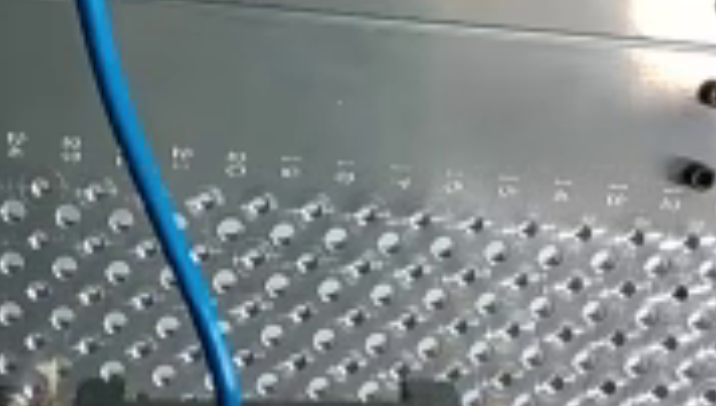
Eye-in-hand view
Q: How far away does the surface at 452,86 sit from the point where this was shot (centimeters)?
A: Its depth is about 44.0 cm.
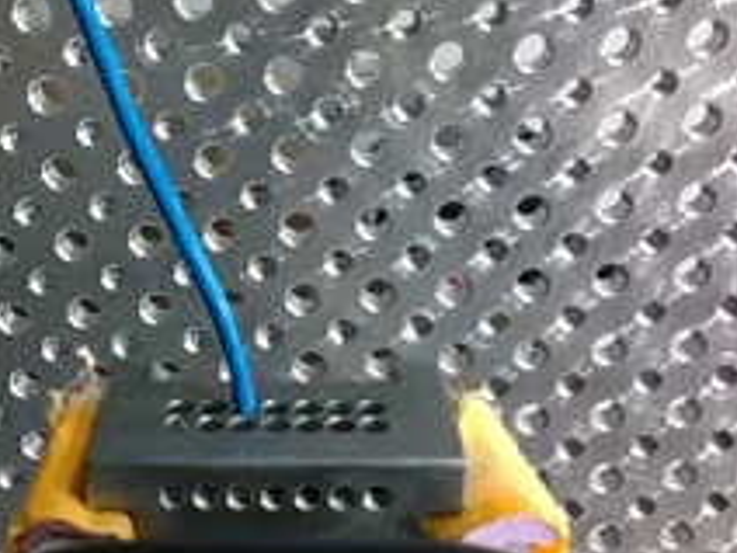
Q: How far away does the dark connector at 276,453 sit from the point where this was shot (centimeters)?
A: Its depth is about 11.3 cm.
